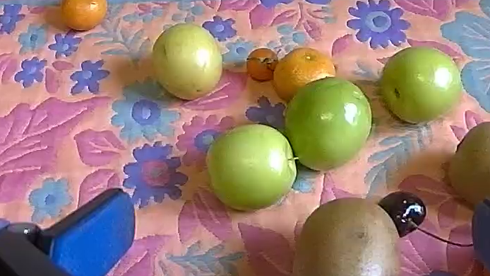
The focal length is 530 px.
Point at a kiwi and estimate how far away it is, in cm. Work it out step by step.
Position in the image: (345, 265)
Edge pixels: (292, 261), (400, 268)
Apparent span = √((400 - 292)² + (268 - 261)²) = 108 px
Actual span ≈ 5.0 cm
Distance from the camera = focal length · actual span / apparent span = 530 · 5.0 / 108 = 24.5 cm
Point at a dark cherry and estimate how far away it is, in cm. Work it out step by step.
Position in the image: (407, 211)
Edge pixels: (394, 191), (418, 229)
Apparent span = √((418 - 394)² + (229 - 191)²) = 45 px
Actual span ≈ 2.5 cm
Distance from the camera = focal length · actual span / apparent span = 530 · 2.5 / 45 = 29.4 cm
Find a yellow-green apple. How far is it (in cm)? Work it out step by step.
Position in the image: (186, 59)
Edge pixels: (187, 23), (187, 100)
Apparent span = 100 - 23 = 77 px
Actual span ≈ 4.8 cm
Distance from the camera = focal length · actual span / apparent span = 530 · 4.8 / 77 = 33.0 cm
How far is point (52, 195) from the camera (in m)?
0.29
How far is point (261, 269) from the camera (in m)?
0.27
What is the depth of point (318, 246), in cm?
23.6
